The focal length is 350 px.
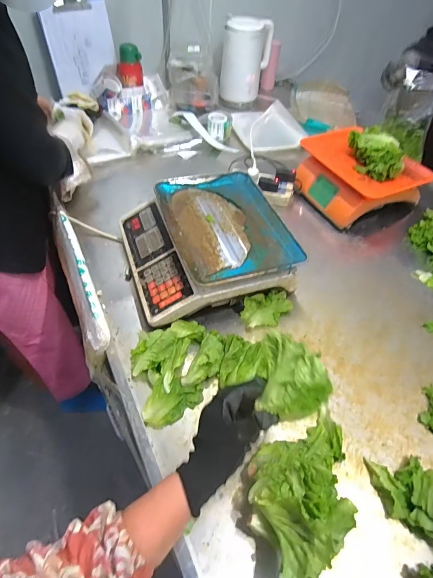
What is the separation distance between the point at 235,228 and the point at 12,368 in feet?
3.700

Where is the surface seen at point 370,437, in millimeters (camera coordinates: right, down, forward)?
(253, 244, 572)

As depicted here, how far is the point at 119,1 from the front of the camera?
1.114 metres

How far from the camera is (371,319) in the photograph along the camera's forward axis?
71.8cm

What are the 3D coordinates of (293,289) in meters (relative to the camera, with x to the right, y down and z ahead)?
(0.158, 0.002, 0.719)

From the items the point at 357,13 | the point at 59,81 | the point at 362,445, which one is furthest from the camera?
the point at 357,13

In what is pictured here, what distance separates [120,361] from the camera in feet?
2.016

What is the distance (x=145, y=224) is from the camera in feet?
2.539

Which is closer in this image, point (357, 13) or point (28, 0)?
point (28, 0)

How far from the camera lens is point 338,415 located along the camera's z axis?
23.35 inches

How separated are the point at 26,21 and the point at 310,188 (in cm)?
90.5

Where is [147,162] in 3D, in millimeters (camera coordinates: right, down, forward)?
(-209, -383, 1056)

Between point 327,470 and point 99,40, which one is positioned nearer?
point 327,470

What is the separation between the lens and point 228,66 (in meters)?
1.220

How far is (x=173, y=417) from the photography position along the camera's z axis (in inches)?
22.29

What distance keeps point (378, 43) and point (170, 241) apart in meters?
1.292

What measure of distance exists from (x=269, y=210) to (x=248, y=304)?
0.215 meters

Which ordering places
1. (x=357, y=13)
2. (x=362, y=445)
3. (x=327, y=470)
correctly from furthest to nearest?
(x=357, y=13)
(x=362, y=445)
(x=327, y=470)

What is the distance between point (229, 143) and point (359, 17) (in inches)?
30.19

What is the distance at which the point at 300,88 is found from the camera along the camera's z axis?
4.316ft

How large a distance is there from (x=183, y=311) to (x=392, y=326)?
42.9cm

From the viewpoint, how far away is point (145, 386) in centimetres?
59.9

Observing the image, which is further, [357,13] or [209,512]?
[357,13]
